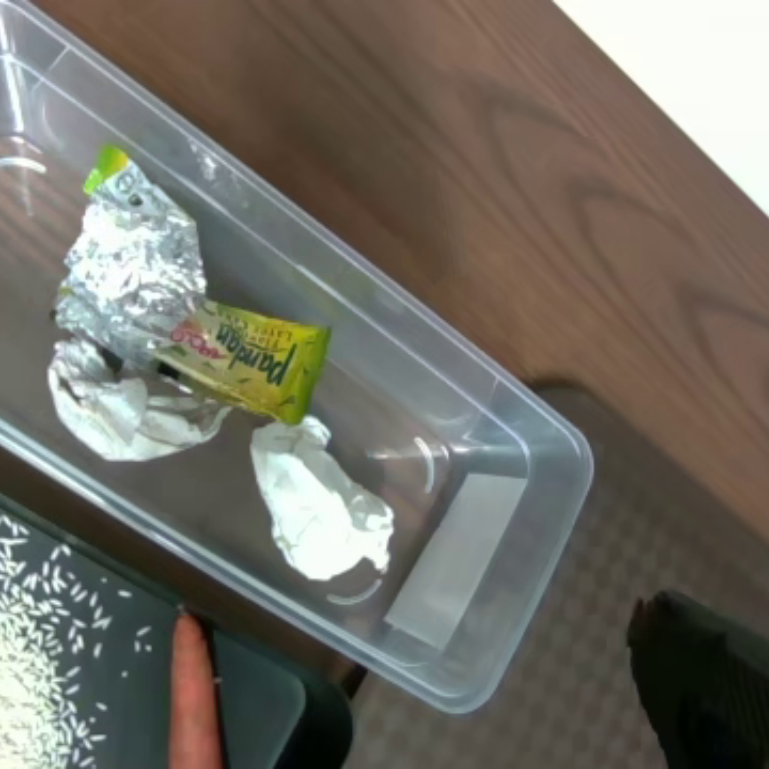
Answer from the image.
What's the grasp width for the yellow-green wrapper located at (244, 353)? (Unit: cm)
6.8 centimetres
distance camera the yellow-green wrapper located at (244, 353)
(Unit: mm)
322 millimetres
